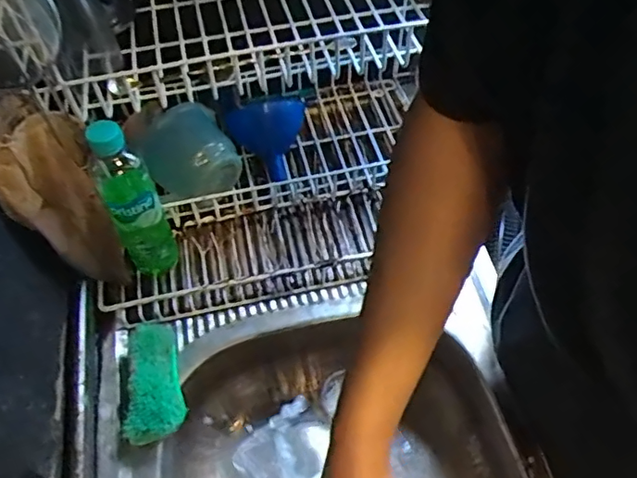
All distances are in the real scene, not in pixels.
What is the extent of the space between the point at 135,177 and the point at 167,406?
0.236 meters

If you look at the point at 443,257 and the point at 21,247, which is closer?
the point at 443,257

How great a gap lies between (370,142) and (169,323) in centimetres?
37.0

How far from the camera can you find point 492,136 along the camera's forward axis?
1.210 ft

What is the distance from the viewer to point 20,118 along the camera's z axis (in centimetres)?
48.7

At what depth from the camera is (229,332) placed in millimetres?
644

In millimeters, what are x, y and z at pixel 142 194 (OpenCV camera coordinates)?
(-181, -45, 565)

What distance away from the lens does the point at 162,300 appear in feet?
2.129

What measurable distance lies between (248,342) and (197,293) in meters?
0.084

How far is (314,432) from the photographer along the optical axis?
2.059 feet

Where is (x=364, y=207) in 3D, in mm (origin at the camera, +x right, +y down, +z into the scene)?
(61, -41, 734)

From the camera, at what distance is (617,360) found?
1.211ft

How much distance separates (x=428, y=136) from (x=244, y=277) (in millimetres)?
350

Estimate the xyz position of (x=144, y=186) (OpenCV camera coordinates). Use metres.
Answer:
(-0.179, -0.054, 0.567)

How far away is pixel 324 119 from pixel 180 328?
37.8 centimetres

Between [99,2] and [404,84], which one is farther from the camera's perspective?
[404,84]

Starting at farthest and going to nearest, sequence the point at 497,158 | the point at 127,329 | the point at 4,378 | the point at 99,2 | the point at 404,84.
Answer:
the point at 404,84 > the point at 127,329 > the point at 99,2 > the point at 4,378 > the point at 497,158

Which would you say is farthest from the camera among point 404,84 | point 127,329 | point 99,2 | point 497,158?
point 404,84

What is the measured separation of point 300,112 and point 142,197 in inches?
10.04

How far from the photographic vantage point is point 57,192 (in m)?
0.522

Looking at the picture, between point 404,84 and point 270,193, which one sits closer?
point 270,193

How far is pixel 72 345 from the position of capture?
57.8cm

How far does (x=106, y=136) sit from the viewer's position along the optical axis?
1.658 ft
